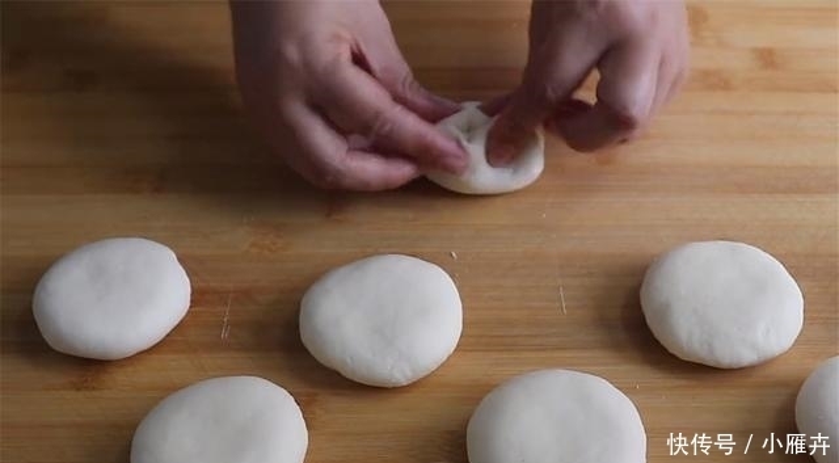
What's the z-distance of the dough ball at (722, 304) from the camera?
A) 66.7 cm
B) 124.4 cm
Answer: A) 66.7 cm
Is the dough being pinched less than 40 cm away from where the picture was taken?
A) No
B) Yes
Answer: A) No
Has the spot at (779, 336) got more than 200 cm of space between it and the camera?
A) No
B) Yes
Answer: A) No
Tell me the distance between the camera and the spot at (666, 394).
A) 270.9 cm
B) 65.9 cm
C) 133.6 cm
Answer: B) 65.9 cm
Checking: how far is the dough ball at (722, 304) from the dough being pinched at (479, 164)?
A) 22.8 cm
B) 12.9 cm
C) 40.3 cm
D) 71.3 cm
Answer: B) 12.9 cm
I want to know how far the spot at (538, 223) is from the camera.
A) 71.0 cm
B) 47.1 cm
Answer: A) 71.0 cm
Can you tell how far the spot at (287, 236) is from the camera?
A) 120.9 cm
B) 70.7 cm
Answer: B) 70.7 cm
